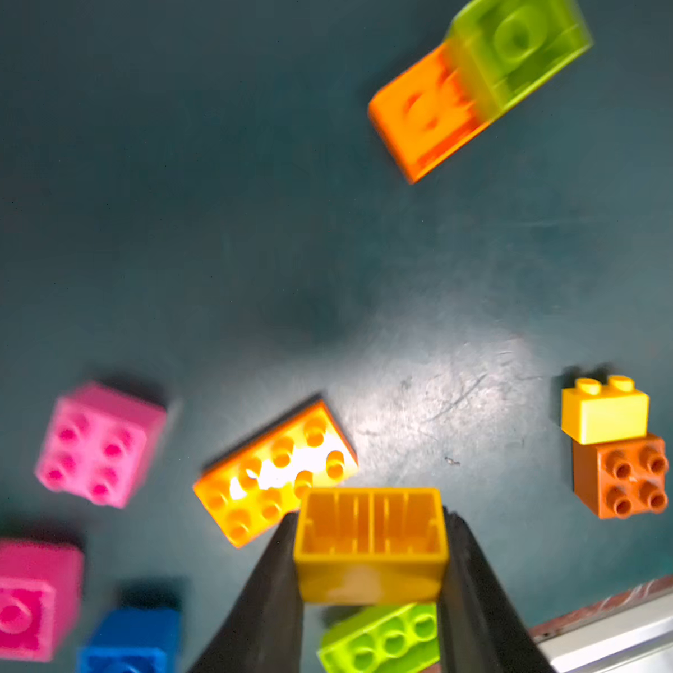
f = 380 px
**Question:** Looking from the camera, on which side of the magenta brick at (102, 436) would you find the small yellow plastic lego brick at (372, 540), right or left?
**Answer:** Right

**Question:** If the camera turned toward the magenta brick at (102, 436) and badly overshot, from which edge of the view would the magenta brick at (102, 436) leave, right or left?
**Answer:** Right

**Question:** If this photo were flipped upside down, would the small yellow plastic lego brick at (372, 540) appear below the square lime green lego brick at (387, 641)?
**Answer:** Yes

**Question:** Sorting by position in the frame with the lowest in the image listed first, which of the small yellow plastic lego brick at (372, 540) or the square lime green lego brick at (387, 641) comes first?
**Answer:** The square lime green lego brick

